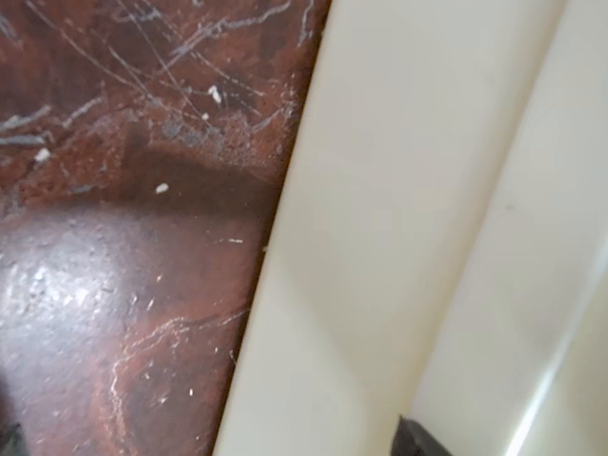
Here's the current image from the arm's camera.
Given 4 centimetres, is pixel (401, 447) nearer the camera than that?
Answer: no
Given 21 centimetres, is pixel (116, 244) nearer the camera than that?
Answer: yes
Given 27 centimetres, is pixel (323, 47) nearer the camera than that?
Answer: yes
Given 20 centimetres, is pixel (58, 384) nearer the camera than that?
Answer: yes
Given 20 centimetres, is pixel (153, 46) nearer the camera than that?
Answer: yes
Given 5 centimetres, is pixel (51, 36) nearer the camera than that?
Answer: no
